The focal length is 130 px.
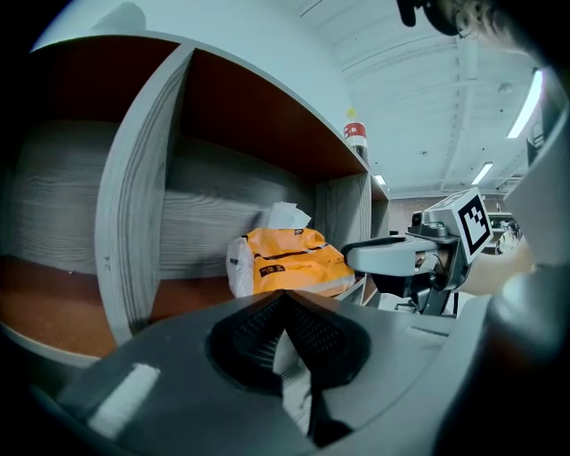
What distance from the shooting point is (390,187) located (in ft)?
13.357

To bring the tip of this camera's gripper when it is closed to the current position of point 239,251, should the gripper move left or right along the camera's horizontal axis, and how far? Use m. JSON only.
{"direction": "left", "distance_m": 0.053}

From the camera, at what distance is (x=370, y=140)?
2.070 metres

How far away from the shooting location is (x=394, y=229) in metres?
4.263

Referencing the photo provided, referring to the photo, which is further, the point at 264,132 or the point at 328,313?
the point at 264,132

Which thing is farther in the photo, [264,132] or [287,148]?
[287,148]

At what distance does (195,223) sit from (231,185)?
0.254ft

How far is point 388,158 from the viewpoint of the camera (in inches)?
98.41

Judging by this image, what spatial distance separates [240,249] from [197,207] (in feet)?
0.320

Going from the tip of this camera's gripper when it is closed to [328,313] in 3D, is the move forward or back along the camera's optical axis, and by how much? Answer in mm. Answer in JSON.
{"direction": "back", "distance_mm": 48}

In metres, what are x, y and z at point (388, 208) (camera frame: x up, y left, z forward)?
(0.059, -0.357, 0.395)

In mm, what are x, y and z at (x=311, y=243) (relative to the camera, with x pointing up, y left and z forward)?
(-21, -30, 153)

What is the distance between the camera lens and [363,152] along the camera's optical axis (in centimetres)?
28.9

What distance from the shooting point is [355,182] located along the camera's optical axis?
0.247 metres

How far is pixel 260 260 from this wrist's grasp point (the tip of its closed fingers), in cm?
4.3

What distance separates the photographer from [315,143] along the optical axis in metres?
0.170

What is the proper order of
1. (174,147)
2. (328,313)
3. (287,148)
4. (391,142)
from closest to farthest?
(328,313), (174,147), (287,148), (391,142)

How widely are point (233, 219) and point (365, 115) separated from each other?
249.6 centimetres

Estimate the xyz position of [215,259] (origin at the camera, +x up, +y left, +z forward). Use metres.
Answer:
(-0.050, 0.101, 0.181)

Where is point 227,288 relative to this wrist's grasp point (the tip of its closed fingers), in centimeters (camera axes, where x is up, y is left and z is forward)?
(-2.5, 8.0, 4.2)

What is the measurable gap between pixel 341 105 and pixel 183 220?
2348 mm

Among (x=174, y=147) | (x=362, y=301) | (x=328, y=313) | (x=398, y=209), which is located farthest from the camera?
(x=398, y=209)

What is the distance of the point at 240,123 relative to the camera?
135mm

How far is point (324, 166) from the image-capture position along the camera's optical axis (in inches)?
9.15

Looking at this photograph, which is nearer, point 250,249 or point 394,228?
point 250,249

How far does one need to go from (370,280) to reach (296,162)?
0.409 metres
